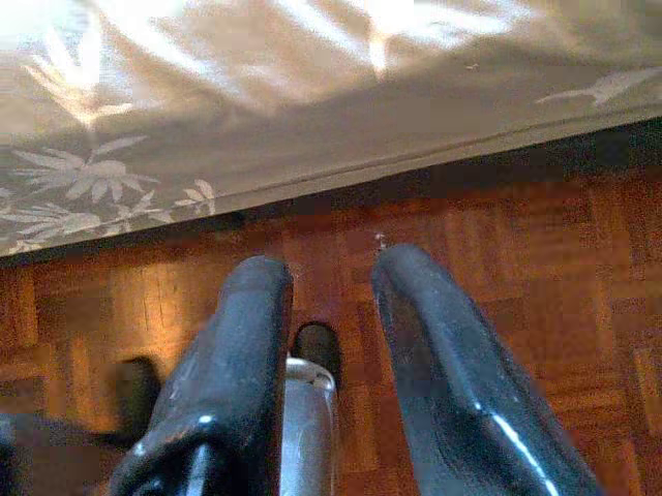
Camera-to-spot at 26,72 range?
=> 264 millimetres
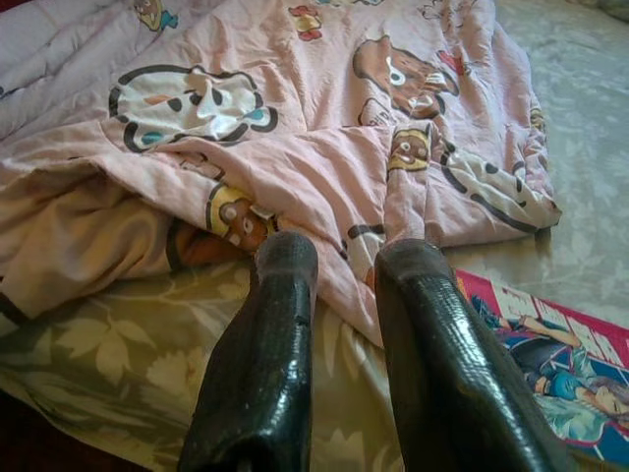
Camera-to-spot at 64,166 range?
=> 311 millimetres
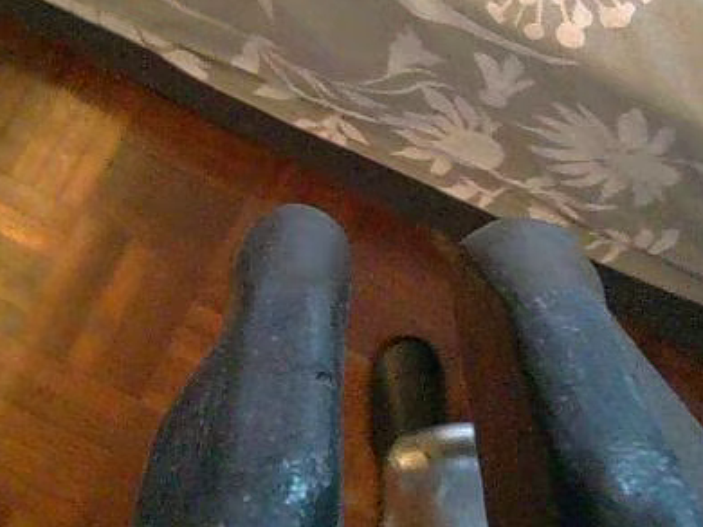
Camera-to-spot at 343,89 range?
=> 407 millimetres
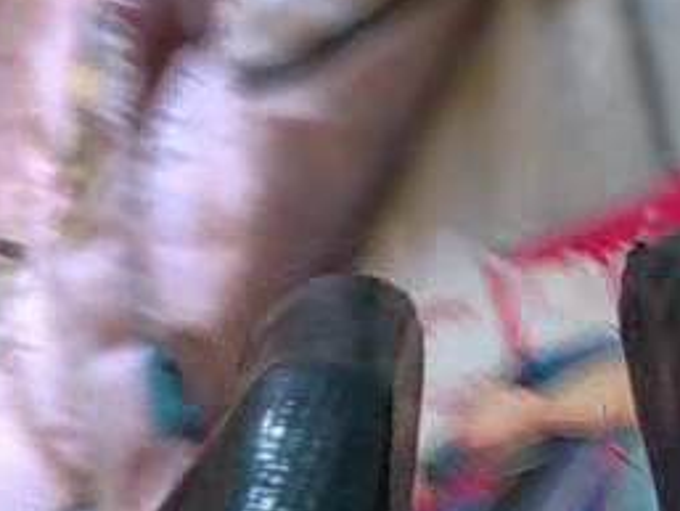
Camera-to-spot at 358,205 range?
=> 309 millimetres
